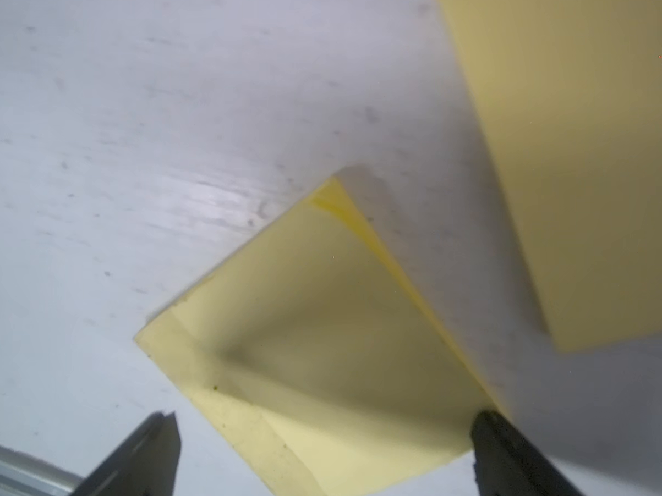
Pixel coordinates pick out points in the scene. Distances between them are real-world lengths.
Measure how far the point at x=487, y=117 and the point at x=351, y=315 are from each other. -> ~49 mm
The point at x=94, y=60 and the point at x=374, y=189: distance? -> ~67 mm
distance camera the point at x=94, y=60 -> ~77 mm
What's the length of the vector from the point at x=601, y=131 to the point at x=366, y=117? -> ~40 mm
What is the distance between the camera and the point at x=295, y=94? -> ~73 mm
